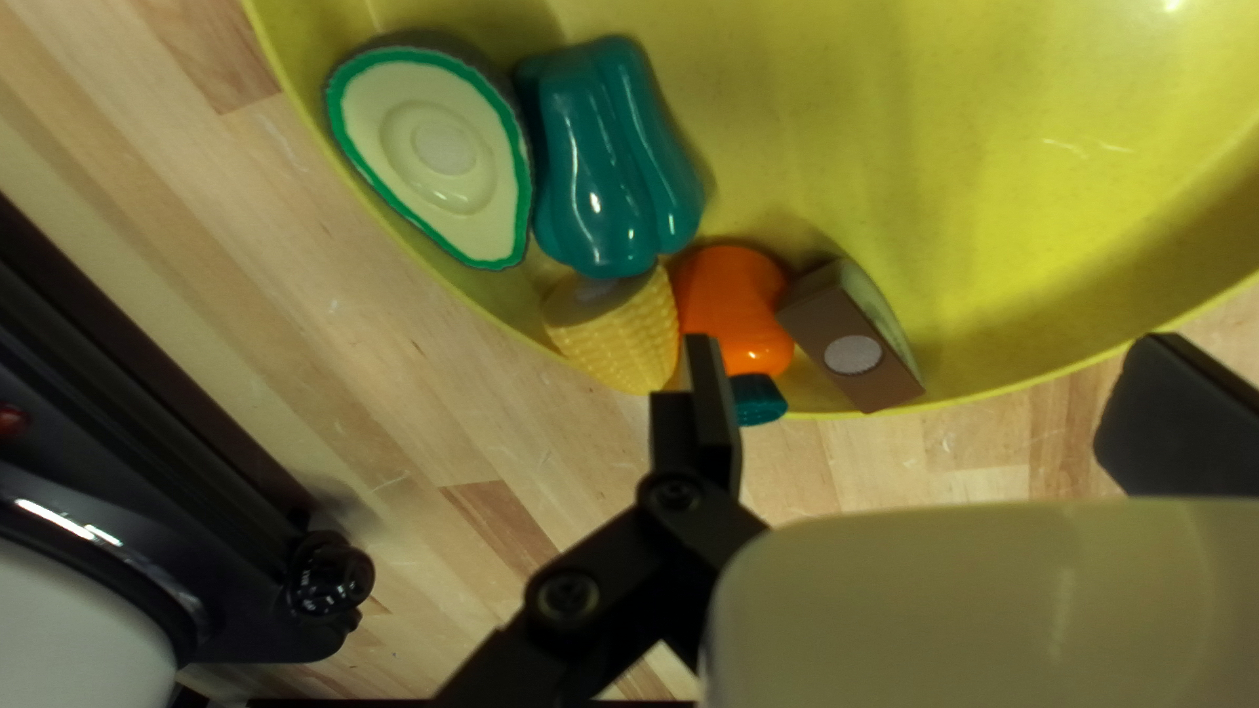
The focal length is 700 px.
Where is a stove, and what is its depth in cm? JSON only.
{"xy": [262, 578], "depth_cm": 29.2}
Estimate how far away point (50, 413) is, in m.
0.222
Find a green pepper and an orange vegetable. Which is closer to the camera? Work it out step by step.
Green pepper: at (610, 163), depth ≈ 17.0 cm
Orange vegetable: at (735, 304), depth ≈ 19.1 cm
Depths: 17.0 < 19.1
Closer: green pepper
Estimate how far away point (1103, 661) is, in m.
0.062
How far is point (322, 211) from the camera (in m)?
0.220
